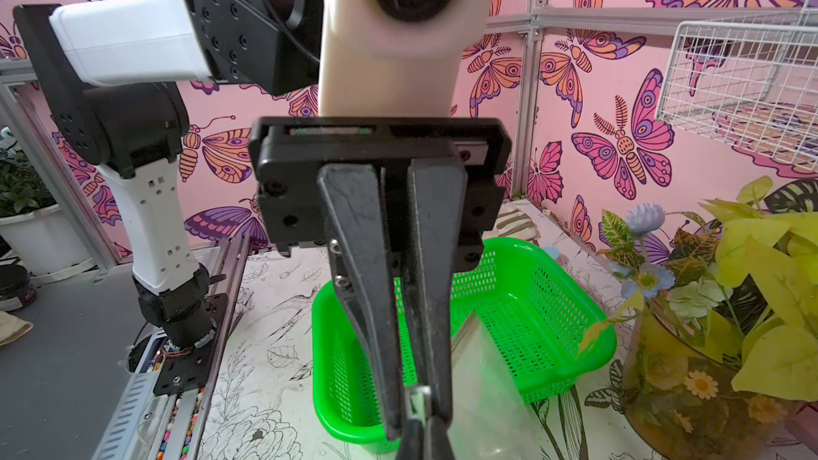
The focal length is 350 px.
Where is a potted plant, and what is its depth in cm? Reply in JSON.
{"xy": [799, 335], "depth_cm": 23.3}
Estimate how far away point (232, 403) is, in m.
0.505
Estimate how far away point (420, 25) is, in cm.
8.3
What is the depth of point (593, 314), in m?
0.459
